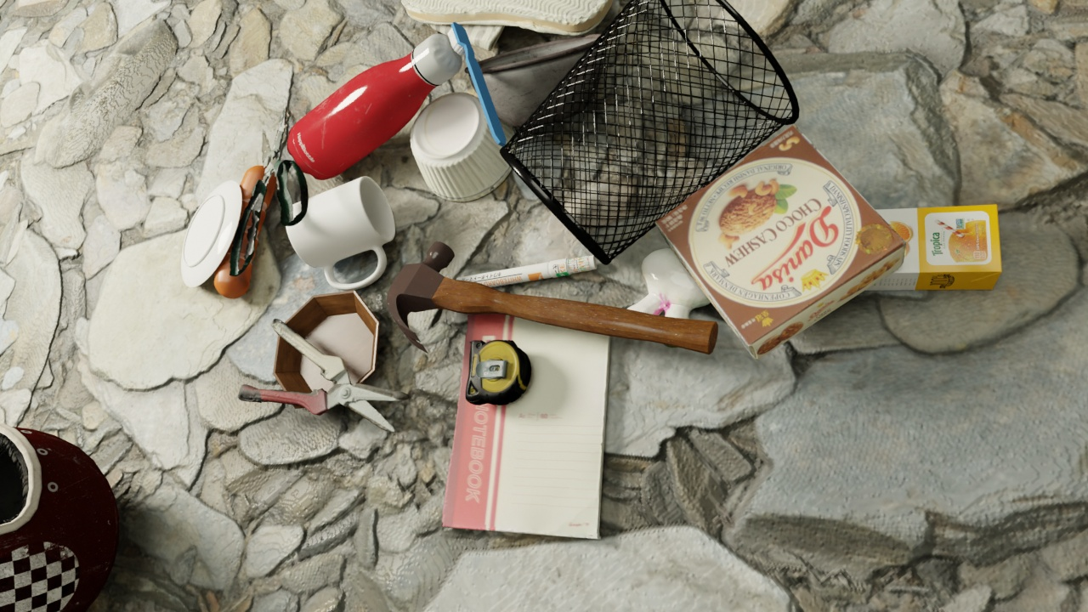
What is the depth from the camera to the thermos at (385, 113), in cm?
83.0
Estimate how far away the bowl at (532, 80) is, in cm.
79.6
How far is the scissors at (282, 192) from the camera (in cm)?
83.9
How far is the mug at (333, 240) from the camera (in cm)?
84.2
